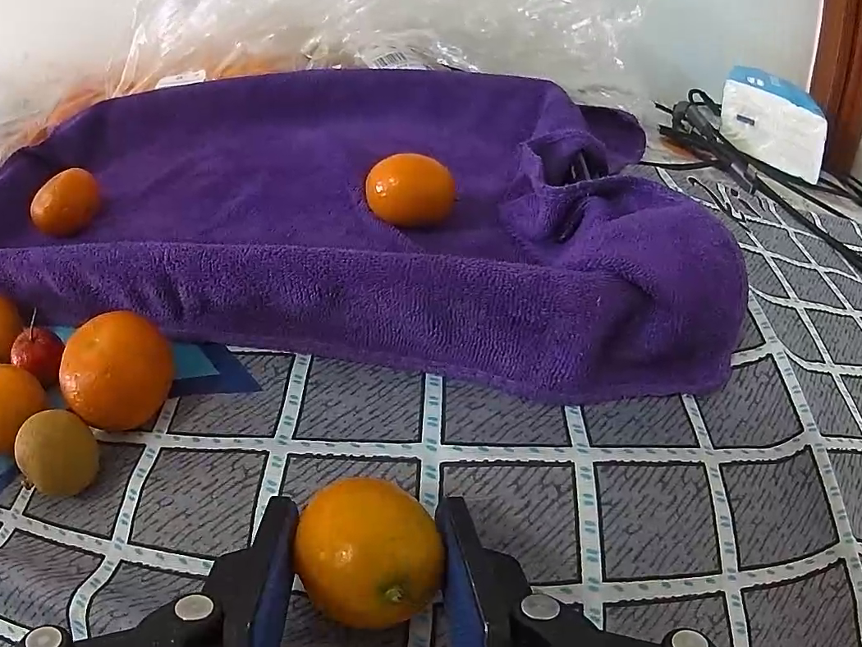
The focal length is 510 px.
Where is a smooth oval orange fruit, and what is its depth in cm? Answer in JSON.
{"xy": [367, 548], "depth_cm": 9.4}
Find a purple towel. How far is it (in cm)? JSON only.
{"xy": [568, 282], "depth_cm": 12.7}
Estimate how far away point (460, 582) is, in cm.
8.6
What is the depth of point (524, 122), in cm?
25.0
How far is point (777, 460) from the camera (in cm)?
11.8
